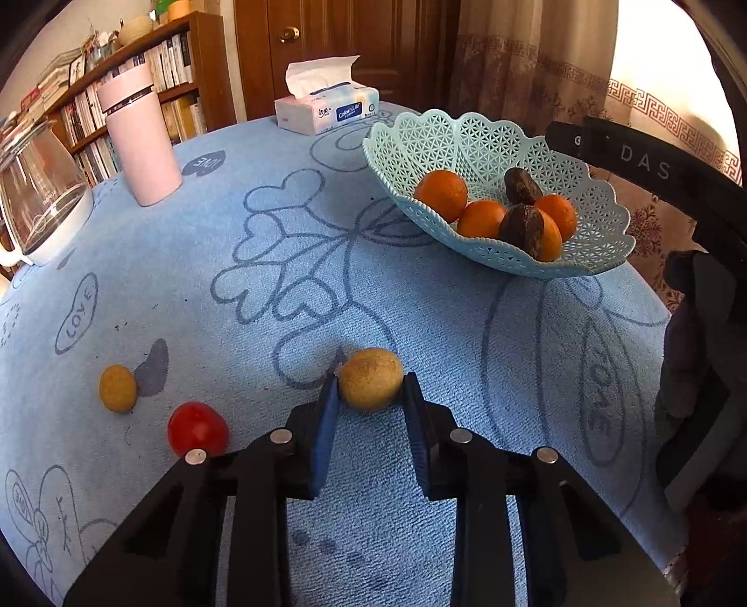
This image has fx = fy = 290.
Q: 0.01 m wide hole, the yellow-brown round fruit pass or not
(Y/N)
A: N.
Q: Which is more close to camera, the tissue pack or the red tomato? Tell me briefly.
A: Closer: the red tomato
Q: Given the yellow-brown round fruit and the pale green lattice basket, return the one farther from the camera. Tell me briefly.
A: The pale green lattice basket lies farther out.
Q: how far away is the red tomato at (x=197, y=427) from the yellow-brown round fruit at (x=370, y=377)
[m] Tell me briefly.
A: Straight line: 0.076 m.
